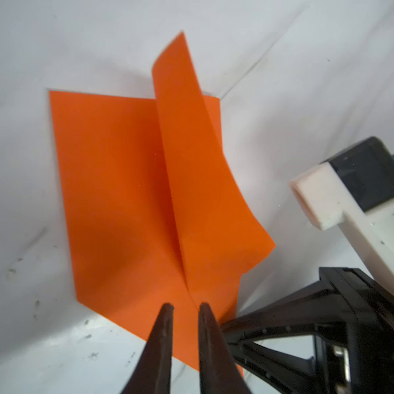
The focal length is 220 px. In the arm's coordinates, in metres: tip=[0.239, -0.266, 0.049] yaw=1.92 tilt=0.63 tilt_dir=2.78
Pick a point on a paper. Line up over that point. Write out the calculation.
Paper: pixel (119, 190)
Spot straight below the gripper: (152, 282)
Error right in the picture ~ -0.020 m
Error up in the picture ~ 0.051 m
Picture right, in the arm's axes = (cos(yaw), sin(yaw)) = (cos(1.92), sin(1.92)) = (-0.342, 0.940)
Picture up, in the arm's axes = (-sin(yaw), cos(yaw)) = (-0.940, -0.342)
Move = error right * picture right + error up * picture up = -0.020 * (-0.342, 0.940) + 0.051 * (-0.940, -0.342) = (-0.041, -0.036) m
New position = tip + move = (0.239, -0.266) + (-0.041, -0.036) = (0.198, -0.302) m
Length of the move = sqrt((-0.041)**2 + (-0.036)**2) = 0.055 m
Lined up to begin with (within 0.02 m)? 0.055 >= 0.02, so no
